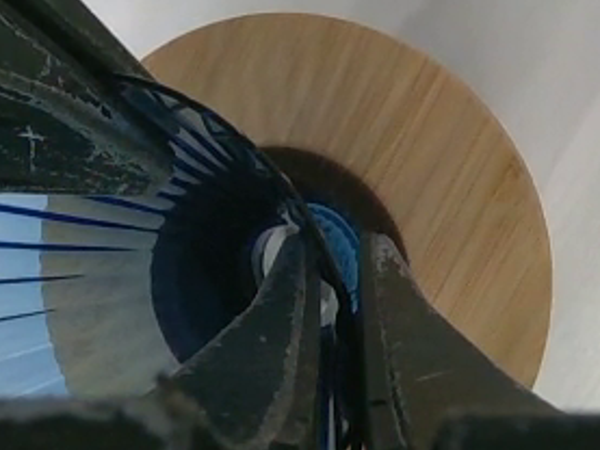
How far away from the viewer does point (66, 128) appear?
0.443 ft

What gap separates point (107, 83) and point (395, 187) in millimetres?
68

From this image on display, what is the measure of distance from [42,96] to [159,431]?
0.10 m

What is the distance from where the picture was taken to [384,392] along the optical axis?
0.08 meters

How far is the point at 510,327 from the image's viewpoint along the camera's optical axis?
17.6cm

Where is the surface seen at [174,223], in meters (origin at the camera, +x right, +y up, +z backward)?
(-0.027, 0.001, -0.188)

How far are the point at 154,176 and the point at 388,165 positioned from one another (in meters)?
0.05

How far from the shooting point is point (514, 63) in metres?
0.30

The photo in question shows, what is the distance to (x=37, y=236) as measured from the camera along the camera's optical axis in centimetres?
18.2

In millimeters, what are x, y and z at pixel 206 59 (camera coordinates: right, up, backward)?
(-21, 38, -191)

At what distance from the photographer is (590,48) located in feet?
0.96

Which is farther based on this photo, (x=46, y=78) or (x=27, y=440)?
(x=46, y=78)

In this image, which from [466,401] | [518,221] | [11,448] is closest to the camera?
[11,448]

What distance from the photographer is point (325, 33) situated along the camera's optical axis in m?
0.18

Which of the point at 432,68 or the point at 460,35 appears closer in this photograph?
the point at 432,68

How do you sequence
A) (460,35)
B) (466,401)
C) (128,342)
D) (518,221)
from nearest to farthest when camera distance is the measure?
1. (466,401)
2. (518,221)
3. (128,342)
4. (460,35)

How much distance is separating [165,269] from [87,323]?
2.0 cm

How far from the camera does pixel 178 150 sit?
0.515 feet

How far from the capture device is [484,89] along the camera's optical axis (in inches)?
12.09

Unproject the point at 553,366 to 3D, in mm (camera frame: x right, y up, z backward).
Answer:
(93, -52, -312)

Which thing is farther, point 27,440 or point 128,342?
point 128,342
